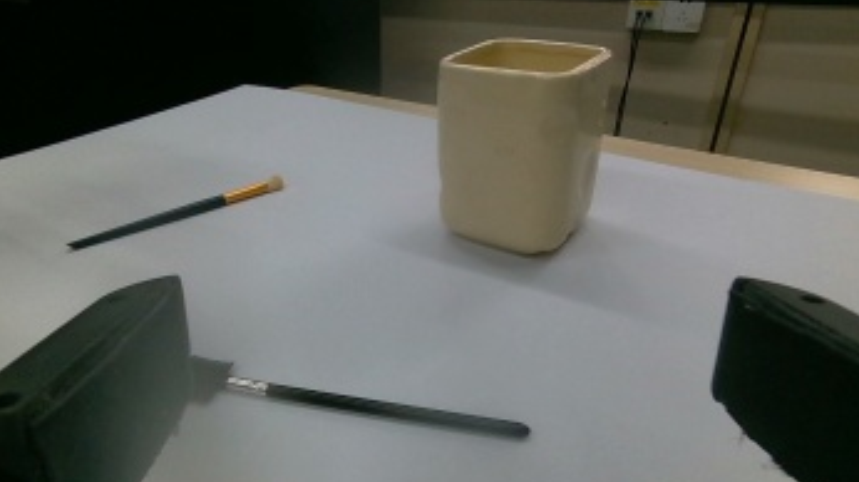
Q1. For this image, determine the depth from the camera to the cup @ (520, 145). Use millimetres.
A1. Depth: 291 mm.

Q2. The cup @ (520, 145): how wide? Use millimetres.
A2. Best guess: 100 mm.

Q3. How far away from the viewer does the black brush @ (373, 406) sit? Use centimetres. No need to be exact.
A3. I'd estimate 23 cm.

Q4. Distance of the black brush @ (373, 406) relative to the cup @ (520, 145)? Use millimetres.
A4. About 157 mm.

